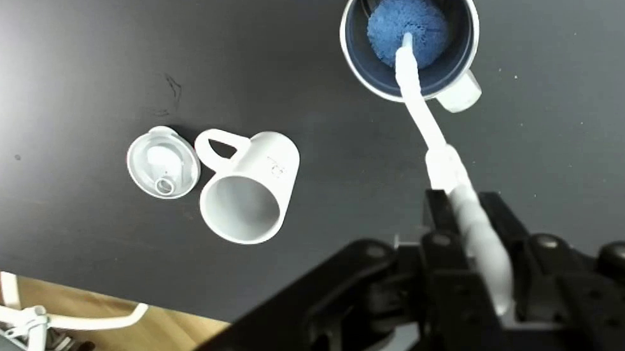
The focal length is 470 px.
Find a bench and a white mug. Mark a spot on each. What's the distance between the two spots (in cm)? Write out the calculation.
Bench: at (608, 129), depth: about 55.1 cm
White mug: at (279, 177), depth: about 48.4 cm
Difference in the image plane: about 37.8 cm
Depth difference = 55.1 - 48.4 = 6.7 cm
Straight-line distance = sqrt(difference in the image plane^2 + depth difference^2) = sqrt(37.8^2 + 6.7^2) = 38.4 cm
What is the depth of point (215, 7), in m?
0.50
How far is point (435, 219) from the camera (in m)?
0.15
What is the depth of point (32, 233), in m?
0.65
